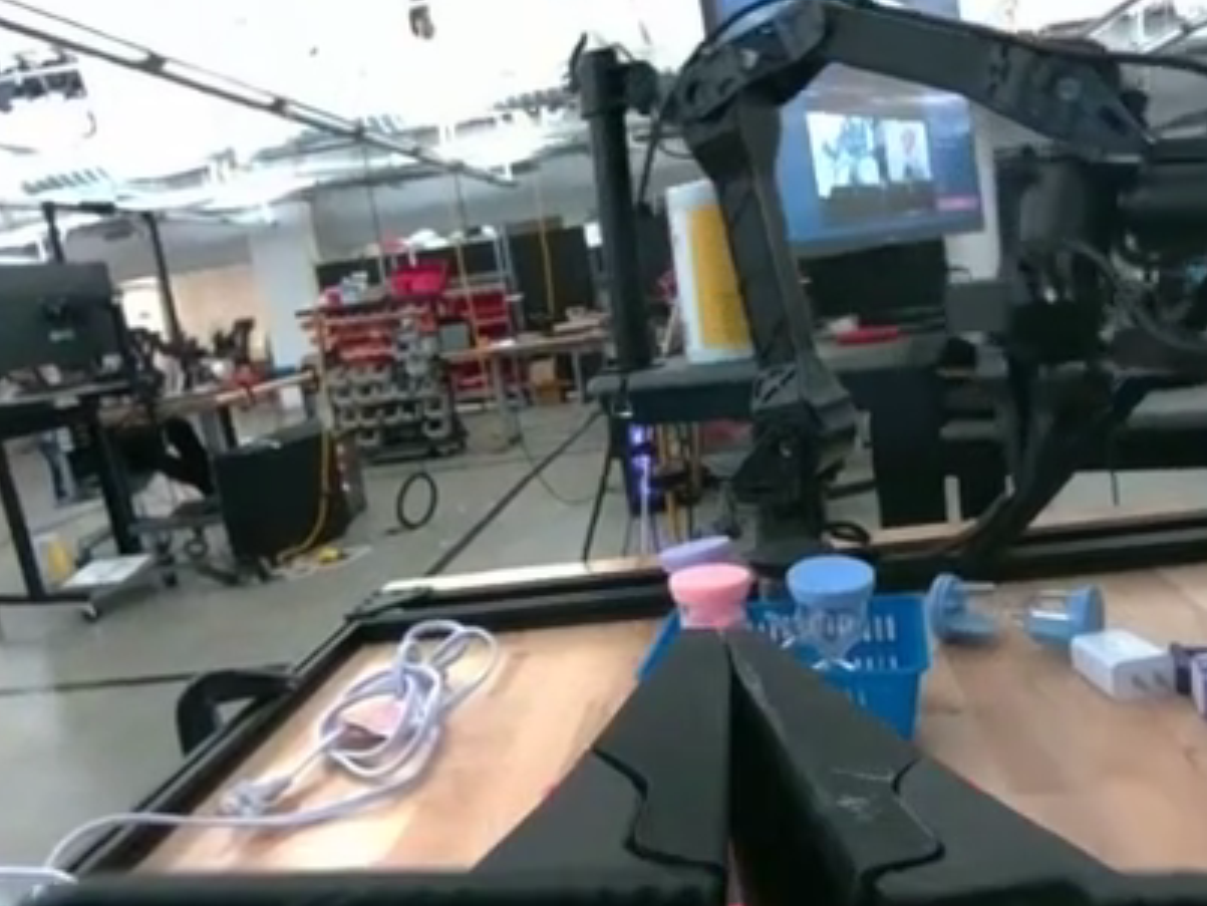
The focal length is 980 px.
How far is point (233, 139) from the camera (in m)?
4.99
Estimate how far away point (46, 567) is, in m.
4.13
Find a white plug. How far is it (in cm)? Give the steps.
Pixel: (1124, 663)
Edge pixels: (1073, 665), (1172, 665)
Span in the image = 1172 − 1073 = 99 px
Real span ≈ 5.2 cm
Depth = focal length × real span ÷ span in the image = 980 × 5.2 ÷ 99 = 51.5 cm
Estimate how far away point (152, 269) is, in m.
5.10
